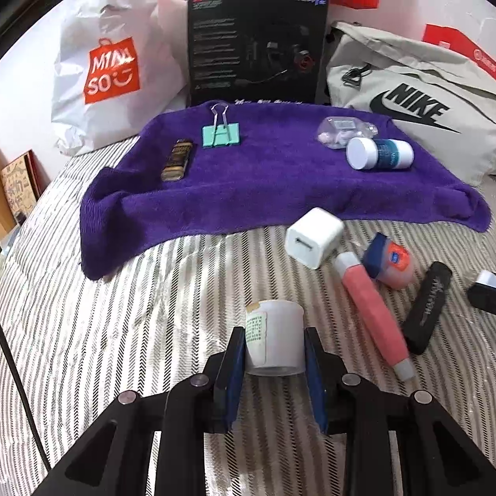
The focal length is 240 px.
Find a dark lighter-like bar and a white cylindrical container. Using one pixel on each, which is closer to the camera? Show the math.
Dark lighter-like bar: pixel (177, 160), depth ≈ 20.7 cm
White cylindrical container: pixel (274, 338), depth ≈ 9.9 cm
Compare the depths: 9.9 < 20.7
Answer: white cylindrical container
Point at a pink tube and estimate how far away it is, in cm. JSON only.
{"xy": [372, 311], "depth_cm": 12.6}
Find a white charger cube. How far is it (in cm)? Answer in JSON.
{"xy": [314, 237], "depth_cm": 14.1}
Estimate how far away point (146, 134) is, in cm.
21.0
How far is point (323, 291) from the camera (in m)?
0.148
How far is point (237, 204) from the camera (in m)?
0.153
